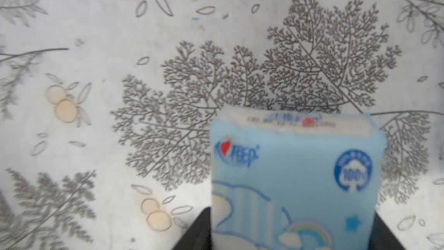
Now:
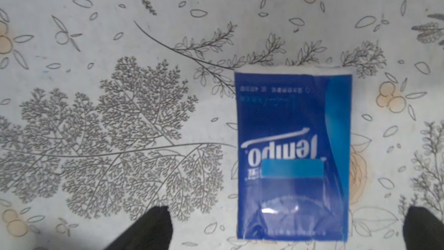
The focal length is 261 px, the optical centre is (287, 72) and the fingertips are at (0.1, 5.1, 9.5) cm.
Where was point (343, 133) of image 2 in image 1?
out of view
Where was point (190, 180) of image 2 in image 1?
[383, 161]
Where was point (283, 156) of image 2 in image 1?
out of view
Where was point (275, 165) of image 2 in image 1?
out of view
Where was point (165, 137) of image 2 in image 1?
[353, 103]
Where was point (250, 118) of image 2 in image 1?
out of view
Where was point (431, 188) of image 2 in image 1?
out of view
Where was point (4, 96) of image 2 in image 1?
[142, 54]
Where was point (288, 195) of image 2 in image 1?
out of view
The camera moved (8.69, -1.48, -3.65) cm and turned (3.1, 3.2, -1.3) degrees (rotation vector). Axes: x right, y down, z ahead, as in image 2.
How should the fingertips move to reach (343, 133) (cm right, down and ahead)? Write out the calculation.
In image 1: out of view, so can't triangulate
Depth: about 11.2 cm
Right of the camera = (x - centre x) * depth / focal length = (343 - 287) * 11.2 / 261 = 2.4 cm
Down from the camera = (y - centre y) * depth / focal length = (133 - 72) * 11.2 / 261 = 2.6 cm
From the fingertips = (right, down, depth) - fingertips = (2.4, 2.6, 11.2) - (0.1, 5.1, 9.5) = (2.3, -2.5, 1.7) cm
Would closing now pinch that exact spot? no
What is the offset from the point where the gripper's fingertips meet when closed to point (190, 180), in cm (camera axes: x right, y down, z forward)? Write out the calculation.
In image 1: (383, 161)
Lens distortion: small
Corrected for the turn = (383, 161) rotated by (-3.1, -3.2, 1.3) degrees = (366, 177)
Parallax in x = 366 - 190 = 176 px
Pixels from centre = 366 - 287 = 79 px
Depth = (focal length * move right - pixels from centre * move ahead) / parallax = (261 * 8.69 - 79 * (-3.65)) / 176 = (2268.09 - (-288.35)) / 176 = 2556.44 / 176 = 14.5 cm
Right of the camera: about -5.4 cm
Down from the camera: about 5.6 cm
From the fingertips = (right, down, depth) - fingertips = (-5.4, 5.6, 14.5) - (0.1, 5.1, 9.5) = (-5.5, 0.5, 5.0) cm
Would closing now pinch that exact spot? no
